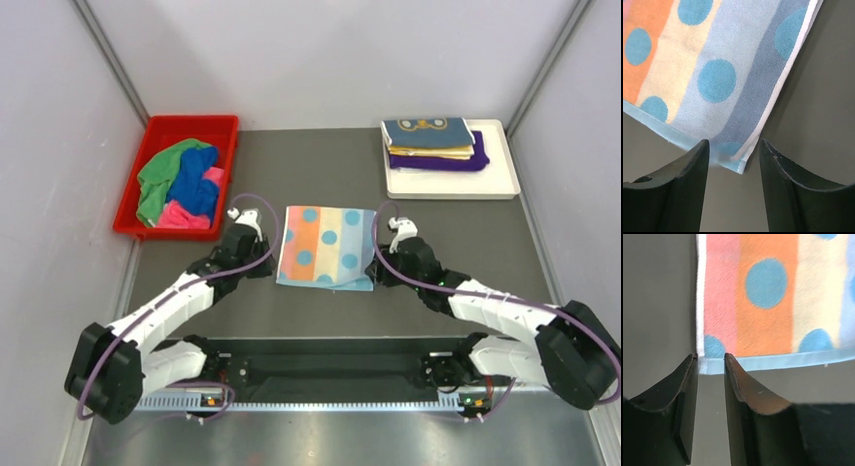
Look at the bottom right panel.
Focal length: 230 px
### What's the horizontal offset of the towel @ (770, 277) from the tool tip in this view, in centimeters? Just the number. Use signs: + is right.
5.7

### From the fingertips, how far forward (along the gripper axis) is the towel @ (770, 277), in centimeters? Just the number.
9.7

